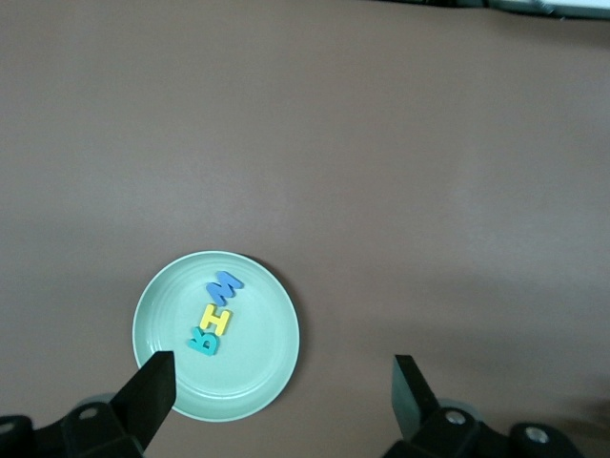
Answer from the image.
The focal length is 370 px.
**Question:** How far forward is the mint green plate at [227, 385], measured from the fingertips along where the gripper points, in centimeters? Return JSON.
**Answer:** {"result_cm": 26.8}

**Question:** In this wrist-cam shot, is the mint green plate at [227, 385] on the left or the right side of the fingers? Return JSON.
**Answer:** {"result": "left"}

